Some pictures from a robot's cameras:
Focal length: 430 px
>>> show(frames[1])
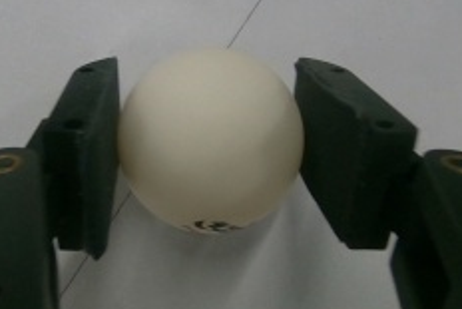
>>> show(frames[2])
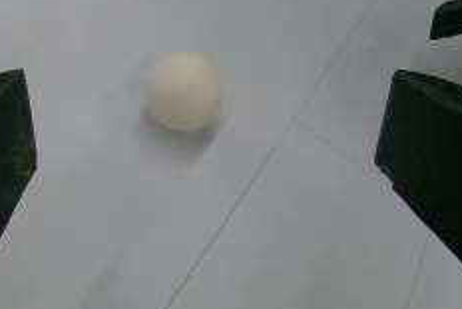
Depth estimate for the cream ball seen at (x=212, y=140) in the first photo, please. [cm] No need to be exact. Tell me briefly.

8 cm, roughly.

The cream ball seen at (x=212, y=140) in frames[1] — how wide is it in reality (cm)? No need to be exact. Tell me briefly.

It measures about 4 cm.

